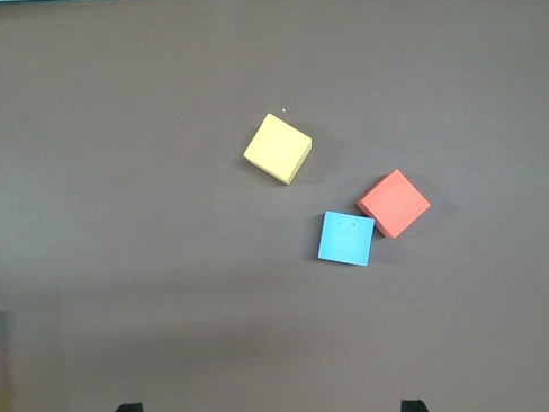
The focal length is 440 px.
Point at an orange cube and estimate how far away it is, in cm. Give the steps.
Position in the image: (393, 203)
Opposite edges: (376, 185), (411, 223)
Size in pixels = √((411 - 376)² + (223 - 185)²) = 52 px
Actual size ≈ 6.3 cm
Depth = focal length × actual size / size in pixels = 440 × 6.3 / 52 = 53.3 cm
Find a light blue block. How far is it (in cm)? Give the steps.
Position in the image: (345, 242)
Opposite edges: (322, 234), (370, 242)
Size in pixels = √((370 - 322)² + (242 - 234)²) = 49 px
Actual size ≈ 5.9 cm
Depth = focal length × actual size / size in pixels = 440 × 5.9 / 49 = 53.0 cm
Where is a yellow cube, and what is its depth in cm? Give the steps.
Position in the image: (278, 150)
Opposite edges: (256, 135), (302, 163)
Size in pixels = √((302 - 256)² + (163 - 135)²) = 54 px
Actual size ≈ 6.5 cm
Depth = focal length × actual size / size in pixels = 440 × 6.5 / 54 = 53.0 cm
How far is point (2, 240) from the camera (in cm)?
60.1
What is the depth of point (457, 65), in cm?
57.5
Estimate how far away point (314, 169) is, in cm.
58.7
